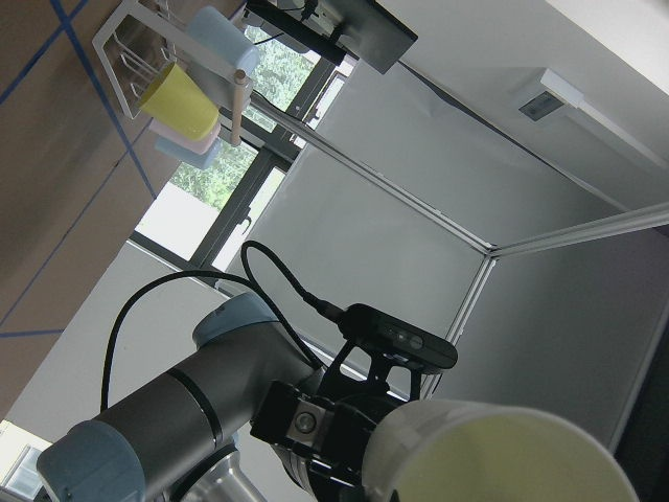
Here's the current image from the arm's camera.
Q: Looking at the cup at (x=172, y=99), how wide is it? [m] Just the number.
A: 0.063
